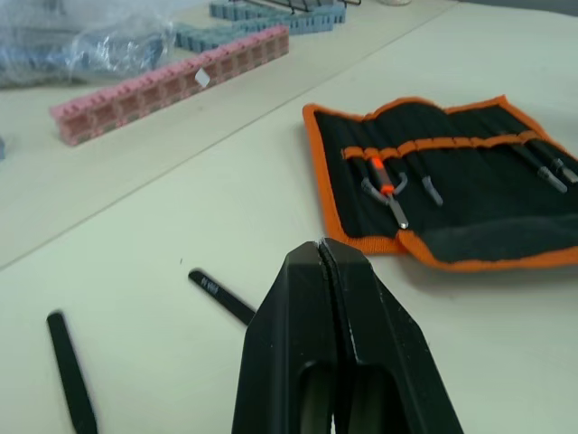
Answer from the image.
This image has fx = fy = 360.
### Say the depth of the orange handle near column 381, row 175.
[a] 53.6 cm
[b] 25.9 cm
[b] 25.9 cm

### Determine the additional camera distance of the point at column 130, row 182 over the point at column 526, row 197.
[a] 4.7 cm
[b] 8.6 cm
[a] 4.7 cm

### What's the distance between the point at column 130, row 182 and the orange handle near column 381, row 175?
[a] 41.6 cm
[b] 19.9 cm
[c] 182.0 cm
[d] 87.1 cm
[b] 19.9 cm

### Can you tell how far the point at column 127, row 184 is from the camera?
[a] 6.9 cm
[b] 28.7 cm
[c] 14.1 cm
[b] 28.7 cm

